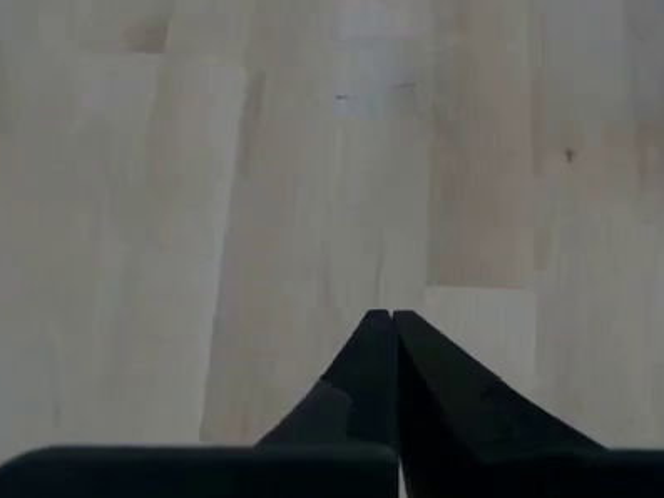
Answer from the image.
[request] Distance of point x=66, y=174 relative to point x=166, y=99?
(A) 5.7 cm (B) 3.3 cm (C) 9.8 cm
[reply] A
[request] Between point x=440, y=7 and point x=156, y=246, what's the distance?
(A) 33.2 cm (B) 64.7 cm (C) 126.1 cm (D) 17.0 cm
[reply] D
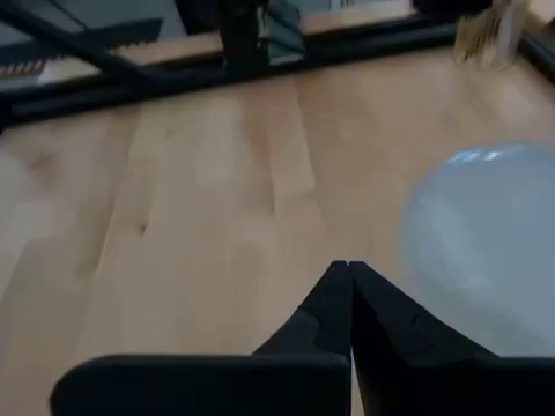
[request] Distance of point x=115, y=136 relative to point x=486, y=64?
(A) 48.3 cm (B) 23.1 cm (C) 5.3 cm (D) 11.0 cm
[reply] A
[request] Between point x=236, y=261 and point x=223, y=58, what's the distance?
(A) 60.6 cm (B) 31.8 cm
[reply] B
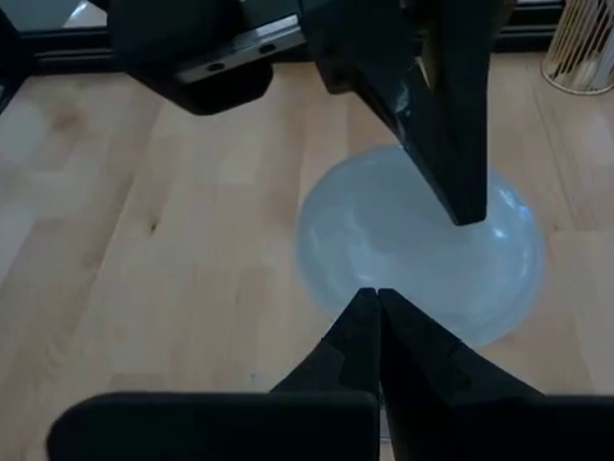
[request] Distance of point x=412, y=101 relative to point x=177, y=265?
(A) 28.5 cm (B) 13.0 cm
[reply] A
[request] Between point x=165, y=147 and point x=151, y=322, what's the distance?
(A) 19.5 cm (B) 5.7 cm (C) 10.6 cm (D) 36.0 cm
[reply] A
